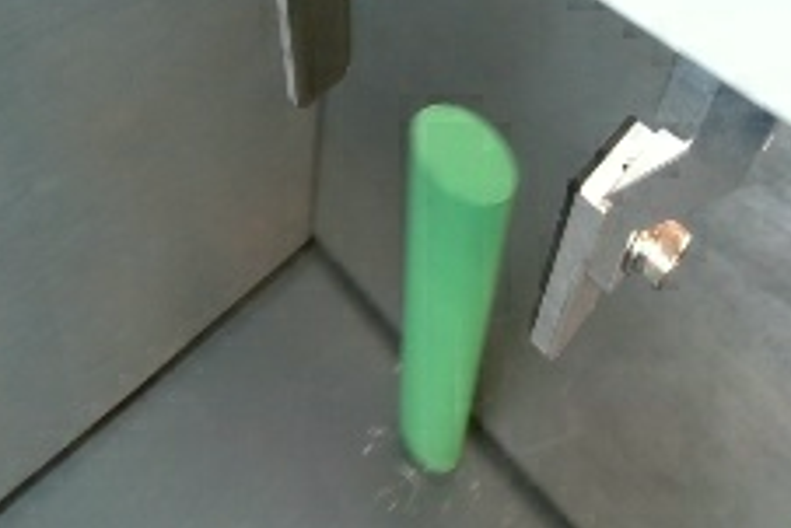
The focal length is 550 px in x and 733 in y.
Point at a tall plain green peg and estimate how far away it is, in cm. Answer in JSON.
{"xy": [453, 281], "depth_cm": 20.2}
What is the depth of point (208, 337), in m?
0.332
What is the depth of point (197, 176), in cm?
32.1
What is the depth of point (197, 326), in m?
0.323
